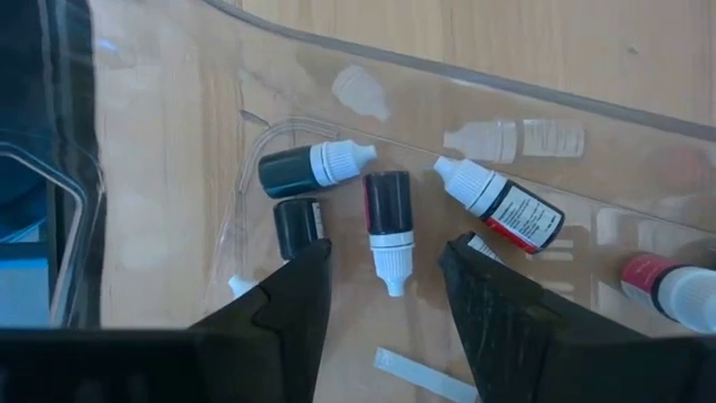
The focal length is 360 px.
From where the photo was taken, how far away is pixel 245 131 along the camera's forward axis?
17.0 centimetres

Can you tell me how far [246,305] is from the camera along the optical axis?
0.067 metres

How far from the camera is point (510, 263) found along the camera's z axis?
14.2cm

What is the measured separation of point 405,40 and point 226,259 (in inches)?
5.00

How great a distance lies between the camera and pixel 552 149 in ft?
0.455

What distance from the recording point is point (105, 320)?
7.53 inches

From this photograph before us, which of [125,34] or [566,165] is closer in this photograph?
[566,165]

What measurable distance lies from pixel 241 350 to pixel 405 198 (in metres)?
0.099

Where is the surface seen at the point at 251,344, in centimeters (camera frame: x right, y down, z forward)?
(-1.4, 1.9, 4.7)

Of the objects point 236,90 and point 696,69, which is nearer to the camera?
point 696,69

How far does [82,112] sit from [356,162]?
15.5cm

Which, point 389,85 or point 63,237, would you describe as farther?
point 63,237

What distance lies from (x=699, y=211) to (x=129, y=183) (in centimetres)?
24.7

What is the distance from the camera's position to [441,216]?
149 mm

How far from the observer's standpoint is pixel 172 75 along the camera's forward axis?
0.590 ft

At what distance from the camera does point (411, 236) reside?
0.137m

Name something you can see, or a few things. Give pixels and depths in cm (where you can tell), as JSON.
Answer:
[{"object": "white cap", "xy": [393, 261], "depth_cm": 13.7}, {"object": "clear container", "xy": [449, 73]}]

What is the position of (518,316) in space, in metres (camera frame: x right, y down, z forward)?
(0.030, 0.022, 0.068)
